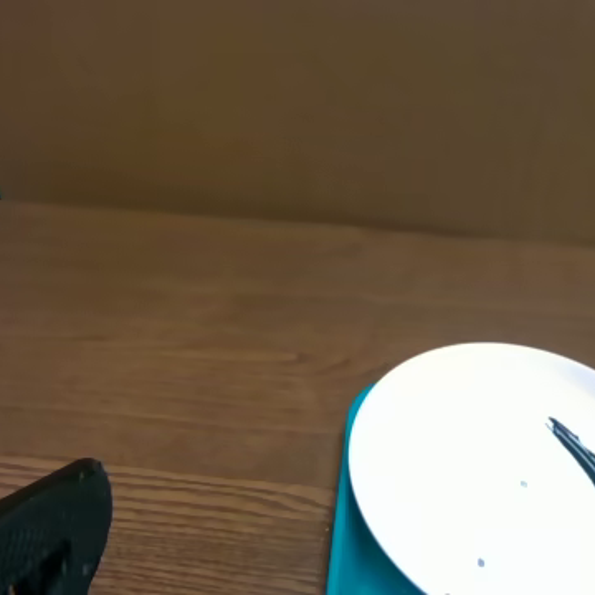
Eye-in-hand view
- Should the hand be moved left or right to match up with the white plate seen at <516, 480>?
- The white plate seen at <516, 480>? right.
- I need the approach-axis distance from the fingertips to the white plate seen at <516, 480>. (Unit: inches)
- 6.1 inches forward.
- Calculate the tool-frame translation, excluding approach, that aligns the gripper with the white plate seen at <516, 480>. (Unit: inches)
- The gripper should go 3.2 inches right and 6.0 inches down.
